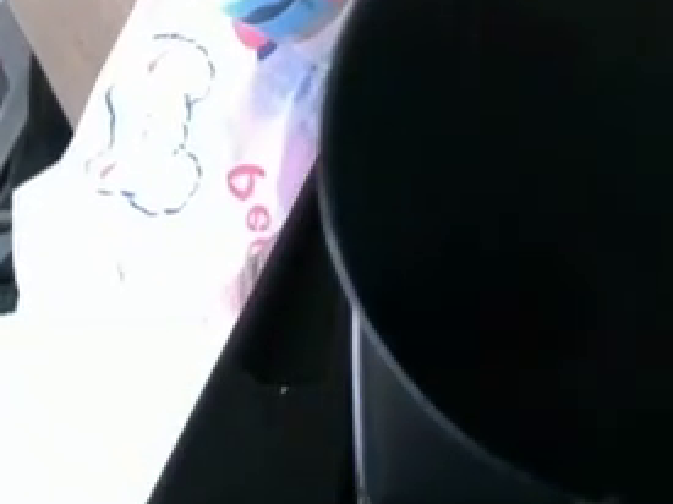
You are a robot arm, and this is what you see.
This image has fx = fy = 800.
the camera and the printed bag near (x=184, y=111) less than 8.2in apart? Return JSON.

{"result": false}

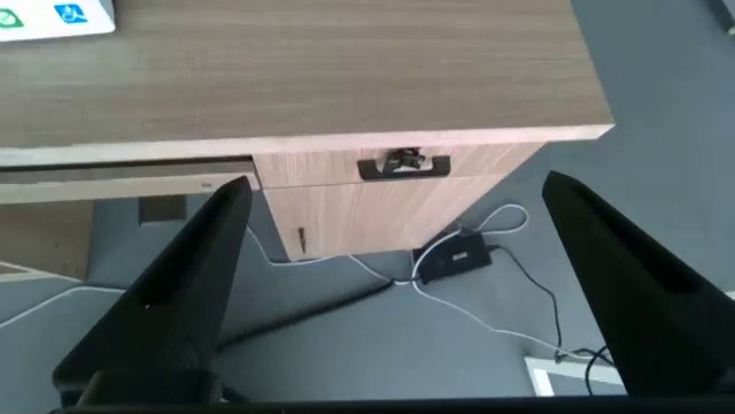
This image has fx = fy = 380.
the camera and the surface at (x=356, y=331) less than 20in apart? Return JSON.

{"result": false}

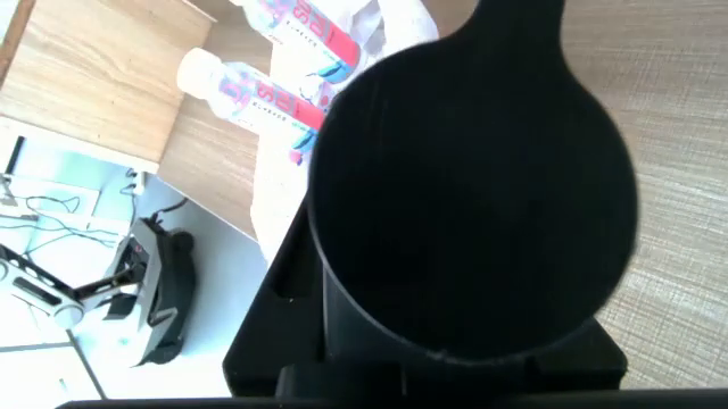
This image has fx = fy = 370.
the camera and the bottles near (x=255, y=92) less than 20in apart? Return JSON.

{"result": true}

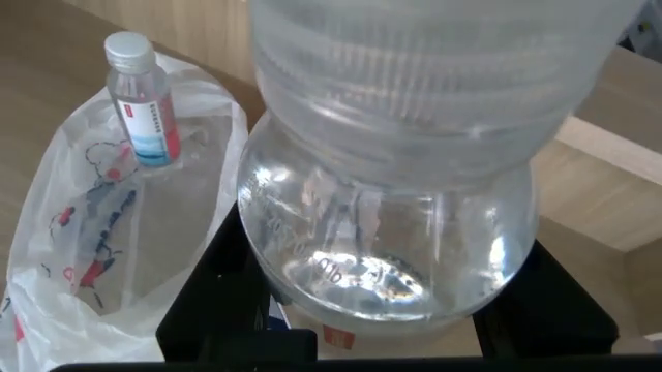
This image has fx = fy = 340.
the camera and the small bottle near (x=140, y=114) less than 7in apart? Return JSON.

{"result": false}

